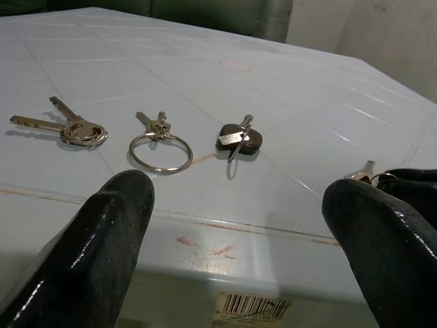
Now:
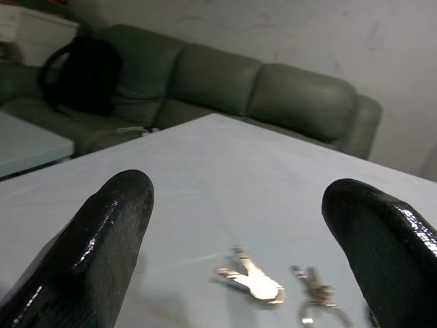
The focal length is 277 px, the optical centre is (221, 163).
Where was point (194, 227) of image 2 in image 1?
[7, 89]
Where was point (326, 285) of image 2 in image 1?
[178, 125]
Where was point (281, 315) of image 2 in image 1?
[105, 152]
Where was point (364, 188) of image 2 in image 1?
on the gripper
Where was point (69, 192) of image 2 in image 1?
out of view
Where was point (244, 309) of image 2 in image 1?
[50, 153]
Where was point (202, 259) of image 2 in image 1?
[3, 115]
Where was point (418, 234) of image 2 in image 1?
on the gripper
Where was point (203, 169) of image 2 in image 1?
[54, 46]
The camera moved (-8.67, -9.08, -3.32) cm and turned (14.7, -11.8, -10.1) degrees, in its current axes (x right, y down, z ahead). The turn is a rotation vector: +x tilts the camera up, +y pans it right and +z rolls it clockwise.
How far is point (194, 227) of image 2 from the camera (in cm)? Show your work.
Same point in image 1: (7, 89)
Lens distortion: small
Corrected for the turn = (7, 89) rotated by (-14.7, 11.8, 10.1) degrees = (101, 140)
Parallax in x = 101 − 194 = -93 px
Pixels from centre = 101 − 221 = -120 px
Depth = (focal length × move right − pixels from centre × move ahead) / parallax = (277 × (-8.67) − (-120) × (-3.32)) / (-93) = (-2401.59 − 398.4) / (-93) = -2799.99 / (-93) = 30.1 cm
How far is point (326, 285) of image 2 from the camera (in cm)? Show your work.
Same point in image 1: (178, 125)
Lens distortion: small
Corrected for the turn = (178, 125) rotated by (-14.7, 11.8, 10.1) degrees = (236, 195)
Parallax in x = 236 − 326 = -90 px
Pixels from centre = 236 − 221 = 15 px
Depth = (focal length × move right − pixels from centre × move ahead) / parallax = (277 × (-8.67) − 15 × (-3.32)) / (-90) = (-2401.59 − (-49.8)) / (-90) = -2351.79 / (-90) = 26.1 cm
